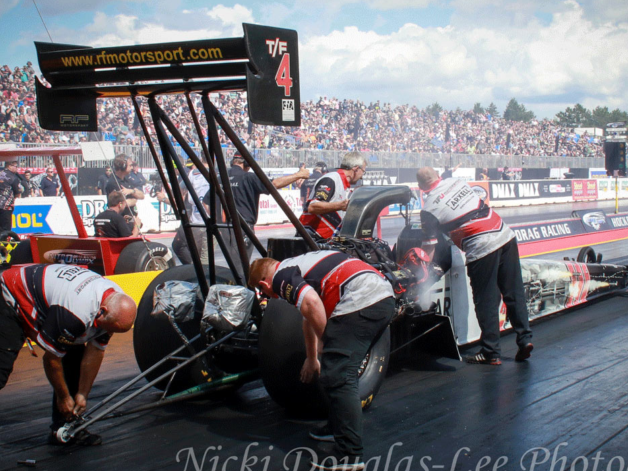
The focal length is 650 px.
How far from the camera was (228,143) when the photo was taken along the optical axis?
24.5m

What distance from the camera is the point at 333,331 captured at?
3749 mm

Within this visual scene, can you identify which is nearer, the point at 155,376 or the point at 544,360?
the point at 155,376

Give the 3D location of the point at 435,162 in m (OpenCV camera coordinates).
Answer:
(5.85, -3.50, 31.04)

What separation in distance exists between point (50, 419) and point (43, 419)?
48 millimetres

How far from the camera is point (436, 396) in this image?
15.9 feet

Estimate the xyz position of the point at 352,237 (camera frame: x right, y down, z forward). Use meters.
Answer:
(0.32, 0.02, 5.30)

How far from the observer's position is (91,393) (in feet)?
17.0

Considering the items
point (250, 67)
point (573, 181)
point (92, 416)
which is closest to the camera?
point (250, 67)

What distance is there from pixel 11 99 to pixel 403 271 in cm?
2061

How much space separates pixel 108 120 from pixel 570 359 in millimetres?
22045

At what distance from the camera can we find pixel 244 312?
4.21 m

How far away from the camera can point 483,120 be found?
44978 mm

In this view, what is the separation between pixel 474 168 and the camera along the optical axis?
32.8 metres

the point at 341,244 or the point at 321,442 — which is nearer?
the point at 321,442

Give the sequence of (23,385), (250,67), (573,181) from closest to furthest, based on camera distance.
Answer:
(250,67)
(23,385)
(573,181)

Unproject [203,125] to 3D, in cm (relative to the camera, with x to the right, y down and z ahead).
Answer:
(-427, -427, 2539)

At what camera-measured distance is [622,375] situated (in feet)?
17.1

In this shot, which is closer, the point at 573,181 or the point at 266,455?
the point at 266,455

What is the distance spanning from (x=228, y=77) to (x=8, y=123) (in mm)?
19949

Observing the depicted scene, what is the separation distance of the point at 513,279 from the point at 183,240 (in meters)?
4.97

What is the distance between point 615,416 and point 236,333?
2.63 metres

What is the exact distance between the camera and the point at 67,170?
18.8m
